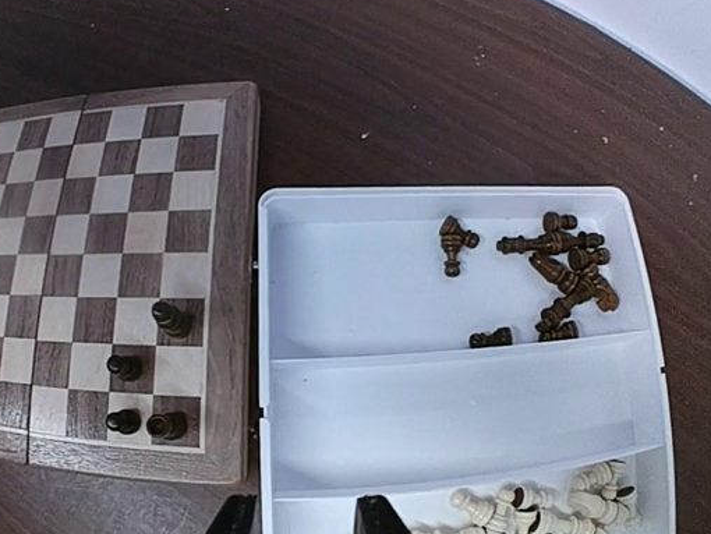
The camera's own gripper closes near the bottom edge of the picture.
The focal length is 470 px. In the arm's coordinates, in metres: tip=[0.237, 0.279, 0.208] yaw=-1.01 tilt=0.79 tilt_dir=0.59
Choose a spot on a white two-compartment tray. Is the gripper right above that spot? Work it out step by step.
White two-compartment tray: pixel (379, 402)
Where the gripper would land: (316, 469)
Gap right in the image ~ 0.041 m
Gap up in the image ~ 0.041 m
Image right, in the arm's axes = (cos(yaw), sin(yaw)) = (cos(-1.01), sin(-1.01)) = (0.532, -0.847)
Image up, in the arm's axes = (-sin(yaw), cos(yaw)) = (0.847, 0.532)
Move = gap right * image right + gap up * image up = 0.041 * (0.532, -0.847) + 0.041 * (0.847, 0.532) = (0.057, -0.013) m
Target = tip + move = (0.237, 0.279) + (0.057, -0.013) = (0.294, 0.266) m
Length of the move = sqrt(0.057**2 + (-0.013)**2) = 0.058 m
Lined up (within 0.02 m)? 0.058 >= 0.02, so no
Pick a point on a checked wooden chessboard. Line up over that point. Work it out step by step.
Checked wooden chessboard: pixel (91, 209)
Where the gripper would land: (316, 469)
Gap right in the image ~ -0.154 m
Gap up in the image ~ 0.171 m
Image right, in the arm's axes = (cos(yaw), sin(yaw)) = (cos(-1.01), sin(-1.01)) = (0.532, -0.847)
Image up, in the arm's axes = (-sin(yaw), cos(yaw)) = (0.847, 0.532)
Move = gap right * image right + gap up * image up = -0.154 * (0.532, -0.847) + 0.171 * (0.847, 0.532) = (0.063, 0.221) m
Target = tip + move = (0.237, 0.279) + (0.063, 0.221) = (0.300, 0.500) m
Length of the move = sqrt(0.063**2 + 0.221**2) = 0.230 m
Lined up to begin with (within 0.02 m)? 0.230 >= 0.02, so no
